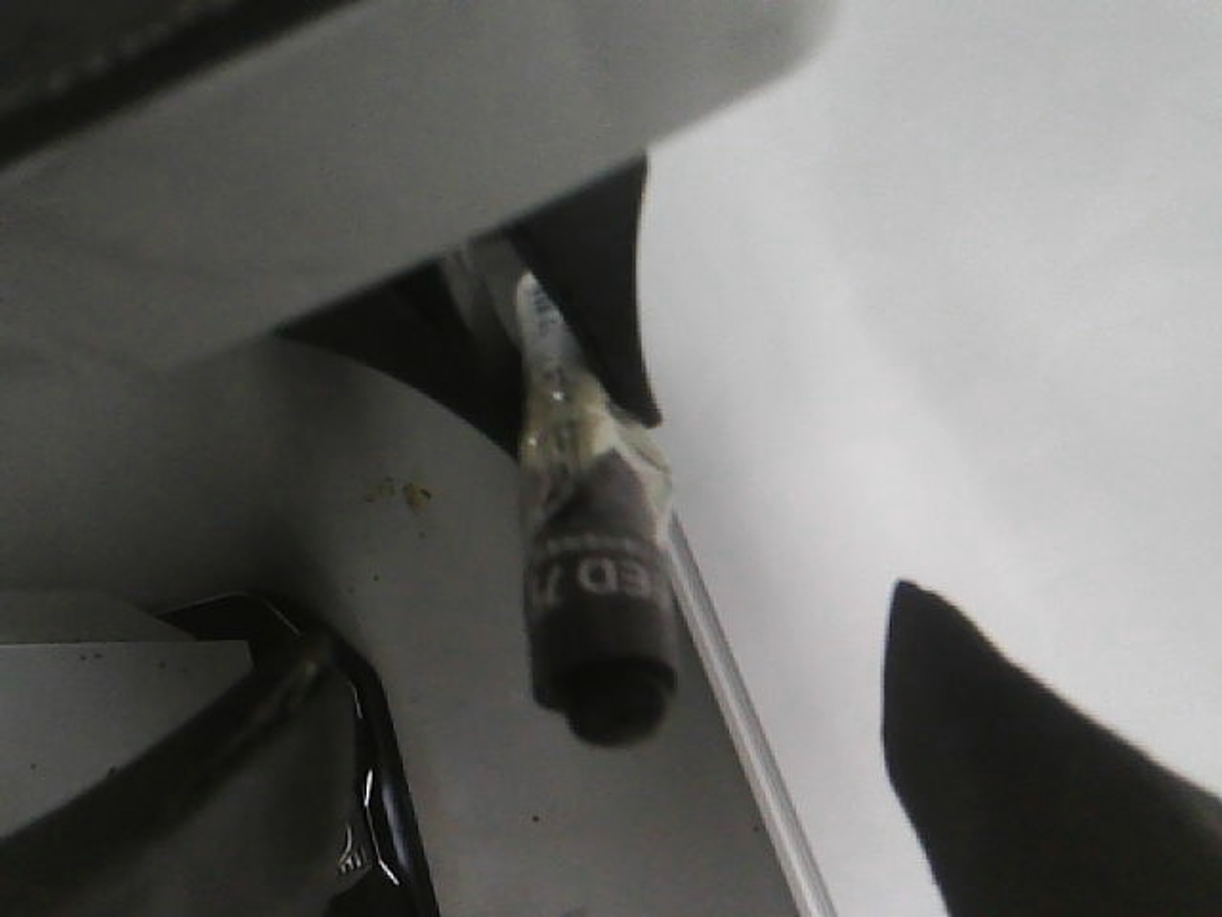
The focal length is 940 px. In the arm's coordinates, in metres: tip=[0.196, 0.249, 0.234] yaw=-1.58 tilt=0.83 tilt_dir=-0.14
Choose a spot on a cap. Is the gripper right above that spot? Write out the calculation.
Cap: pixel (619, 707)
Going straight down, the gripper lands at: (626, 697)
Error right in the picture ~ 0.000 m
Error up in the picture ~ -0.001 m
Picture right, in the arm's axes = (cos(yaw), sin(yaw)) = (cos(-1.58), sin(-1.58)) = (-0.009, -1.000)
Picture up, in the arm's axes = (-sin(yaw), cos(yaw)) = (1.000, -0.009)
Move = error right * picture right + error up * picture up = 0.000 * (-0.009, -1.000) + (-0.001) * (1.000, -0.009) = (-0.001, 0.000) m
New position = tip + move = (0.196, 0.249) + (-0.001, 0.000) = (0.195, 0.249) m
Length of the move = sqrt((-0.001)**2 + 0.000**2) = 0.001 m
Lined up (within 0.02 m)? 0.001 < 0.02, so yes
